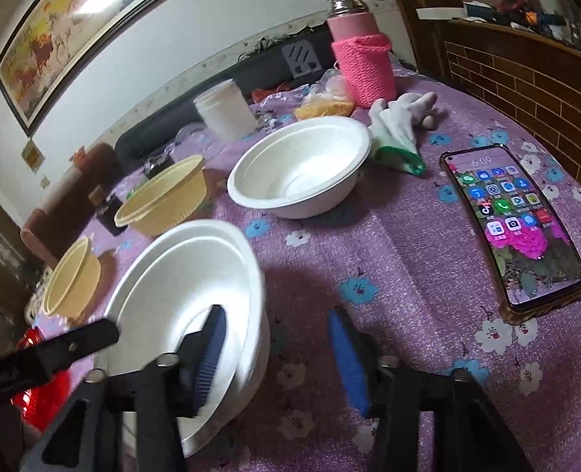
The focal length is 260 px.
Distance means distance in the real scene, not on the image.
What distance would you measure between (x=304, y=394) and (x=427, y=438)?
7.3 centimetres

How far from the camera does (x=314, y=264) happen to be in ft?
0.605

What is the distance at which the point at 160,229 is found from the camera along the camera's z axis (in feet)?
0.893

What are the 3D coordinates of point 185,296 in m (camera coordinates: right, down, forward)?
(-0.074, 0.042, 0.166)

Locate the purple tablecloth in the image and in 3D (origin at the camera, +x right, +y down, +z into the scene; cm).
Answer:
[405,256], at (7.6, 1.3, 15.7)

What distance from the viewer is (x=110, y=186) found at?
4.783ft

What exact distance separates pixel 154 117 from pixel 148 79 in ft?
1.031

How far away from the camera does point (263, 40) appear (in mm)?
1201

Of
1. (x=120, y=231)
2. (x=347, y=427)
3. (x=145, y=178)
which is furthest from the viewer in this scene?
(x=145, y=178)

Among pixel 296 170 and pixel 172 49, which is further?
pixel 172 49

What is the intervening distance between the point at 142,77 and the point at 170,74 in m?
0.211

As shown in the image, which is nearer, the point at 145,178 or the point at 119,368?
the point at 119,368

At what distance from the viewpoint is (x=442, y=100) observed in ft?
0.829

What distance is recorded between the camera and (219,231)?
0.150m

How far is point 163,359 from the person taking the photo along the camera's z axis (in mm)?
69

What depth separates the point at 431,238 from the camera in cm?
15.9

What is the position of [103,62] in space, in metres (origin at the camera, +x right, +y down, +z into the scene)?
(-1.268, -1.236, 1.106)

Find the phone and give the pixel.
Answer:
(518, 231)

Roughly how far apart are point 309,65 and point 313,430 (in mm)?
524
